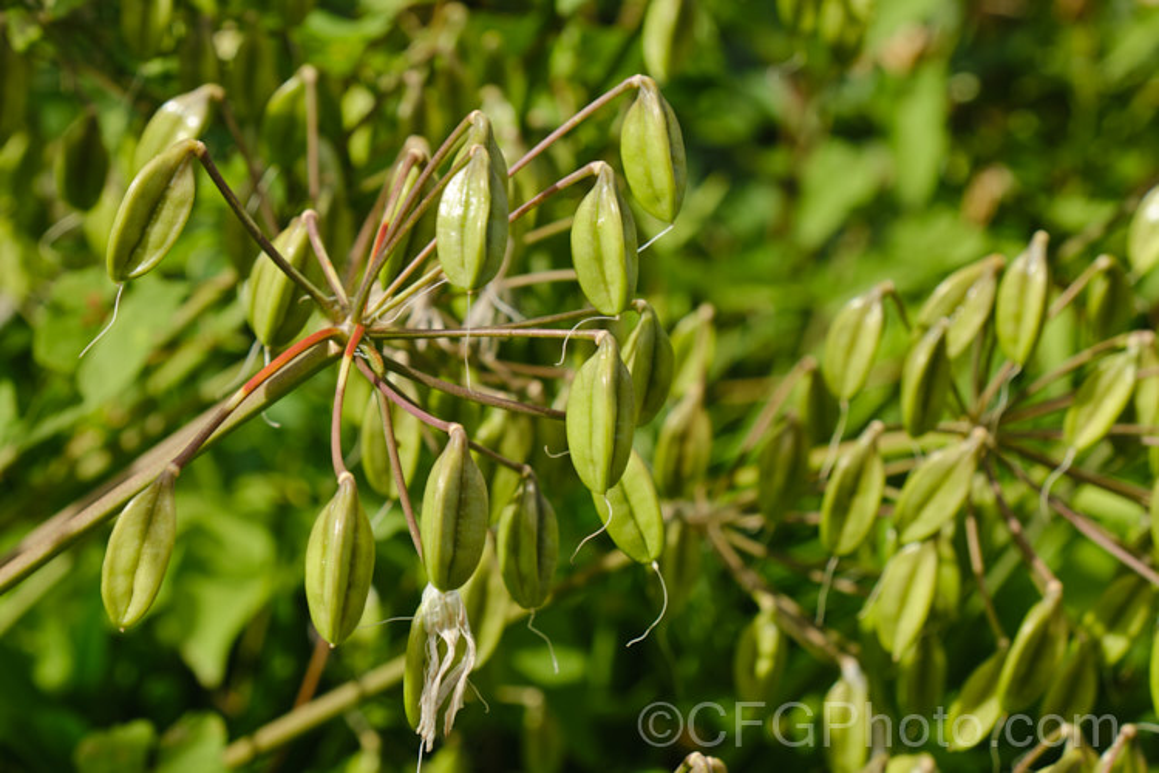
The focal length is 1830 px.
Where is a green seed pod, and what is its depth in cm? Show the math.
Location: (339, 563)
Opposite edges: (333, 645), (348, 473)
Size in the image = √((348 − 333)² + (645 − 473)²) = 173 px
Physical size ≈ 2.6 cm
Distance from the camera = focal length × physical size / size in the image = 1830 × 2.6 / 173 = 27.5 cm
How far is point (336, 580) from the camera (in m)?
0.274
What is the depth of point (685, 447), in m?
0.347
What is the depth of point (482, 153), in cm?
27.1
